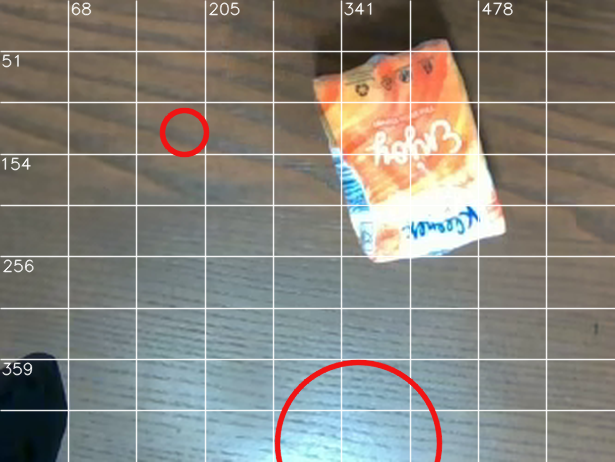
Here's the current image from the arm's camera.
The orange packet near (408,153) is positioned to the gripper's right.
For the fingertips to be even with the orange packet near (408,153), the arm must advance 12.0 cm.
